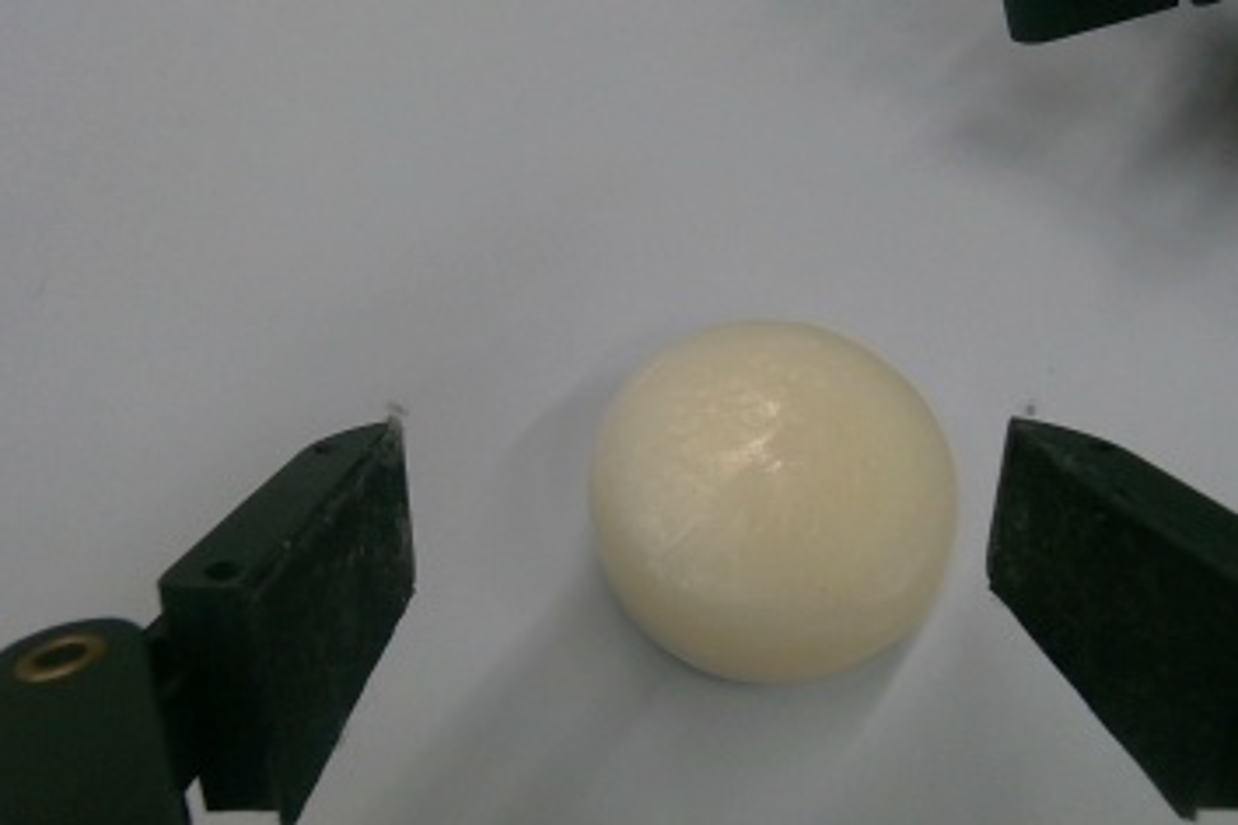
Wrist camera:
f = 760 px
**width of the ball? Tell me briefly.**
The physical width of the ball comes out to 0.066m.

